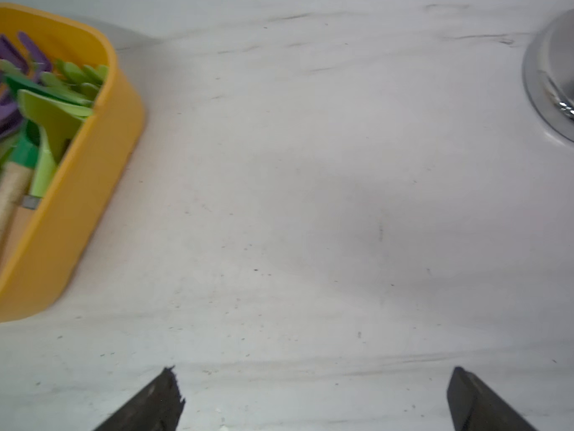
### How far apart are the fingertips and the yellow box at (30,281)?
About 238 mm

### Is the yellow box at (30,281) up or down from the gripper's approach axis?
Down

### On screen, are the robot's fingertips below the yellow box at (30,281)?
Yes

